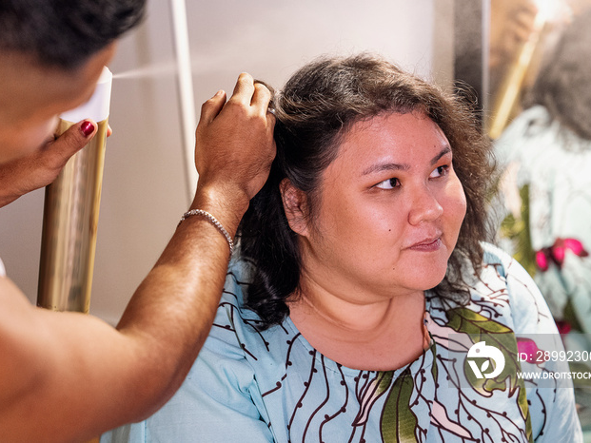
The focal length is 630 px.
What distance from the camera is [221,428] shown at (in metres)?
1.20

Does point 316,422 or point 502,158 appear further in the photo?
point 502,158

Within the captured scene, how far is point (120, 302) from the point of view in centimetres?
219

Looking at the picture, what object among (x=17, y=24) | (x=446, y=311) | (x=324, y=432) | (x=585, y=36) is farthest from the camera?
(x=585, y=36)

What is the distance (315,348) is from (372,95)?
562mm

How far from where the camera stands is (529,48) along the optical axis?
202cm

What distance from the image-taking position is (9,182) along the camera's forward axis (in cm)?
113

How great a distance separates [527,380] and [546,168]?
862 millimetres

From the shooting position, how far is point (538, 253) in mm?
2061

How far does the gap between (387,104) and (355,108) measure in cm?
7

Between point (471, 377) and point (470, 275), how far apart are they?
31cm

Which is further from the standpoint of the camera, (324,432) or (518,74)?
(518,74)

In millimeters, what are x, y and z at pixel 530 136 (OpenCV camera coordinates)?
(781, -283, 2081)

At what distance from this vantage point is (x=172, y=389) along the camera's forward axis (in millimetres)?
793

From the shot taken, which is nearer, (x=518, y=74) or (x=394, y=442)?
(x=394, y=442)

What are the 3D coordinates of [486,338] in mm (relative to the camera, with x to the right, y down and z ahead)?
(448, 275, 1469)

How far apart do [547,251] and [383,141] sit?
1.00 metres

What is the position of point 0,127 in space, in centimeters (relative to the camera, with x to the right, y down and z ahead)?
(-31, -10, 66)

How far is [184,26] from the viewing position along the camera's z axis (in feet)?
6.11

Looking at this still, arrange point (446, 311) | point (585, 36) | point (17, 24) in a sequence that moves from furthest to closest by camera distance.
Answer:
point (585, 36) > point (446, 311) > point (17, 24)

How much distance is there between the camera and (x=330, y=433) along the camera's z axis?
1.25m

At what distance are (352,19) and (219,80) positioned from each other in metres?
0.52

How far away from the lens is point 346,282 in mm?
1411
